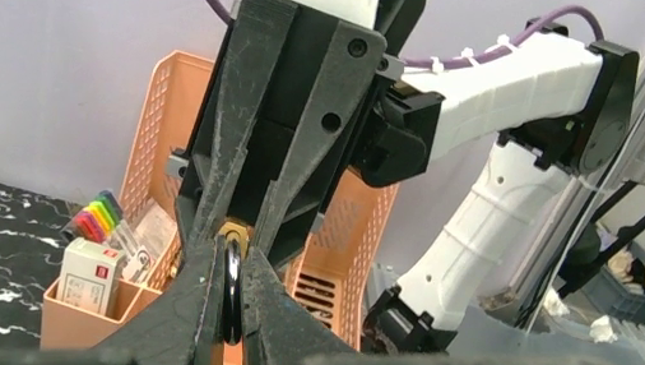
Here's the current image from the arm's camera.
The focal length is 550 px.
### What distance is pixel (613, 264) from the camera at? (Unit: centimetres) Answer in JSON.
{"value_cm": 270.2}

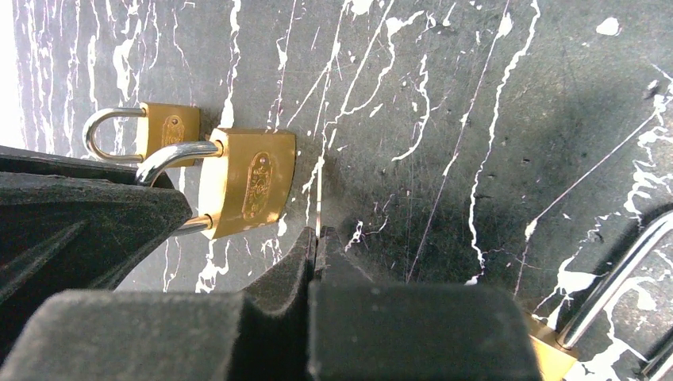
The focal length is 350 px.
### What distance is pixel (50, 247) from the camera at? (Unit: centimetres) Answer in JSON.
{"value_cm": 8.9}

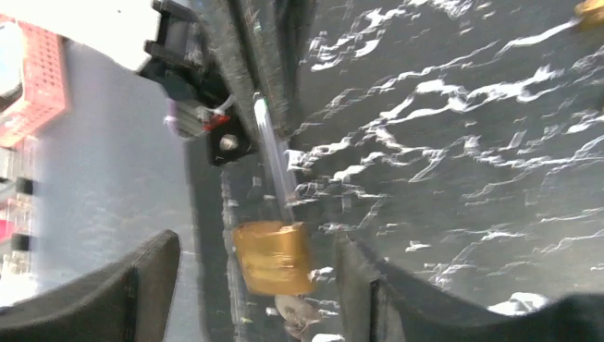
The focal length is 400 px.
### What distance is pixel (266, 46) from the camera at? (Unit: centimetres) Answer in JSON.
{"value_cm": 12.6}

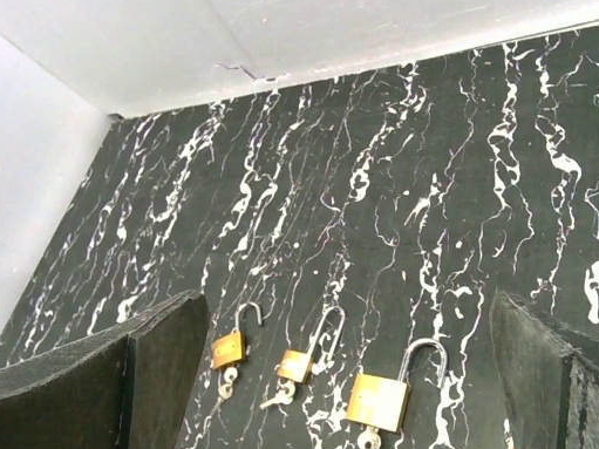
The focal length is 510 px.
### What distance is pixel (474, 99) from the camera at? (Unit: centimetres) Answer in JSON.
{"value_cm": 53.6}

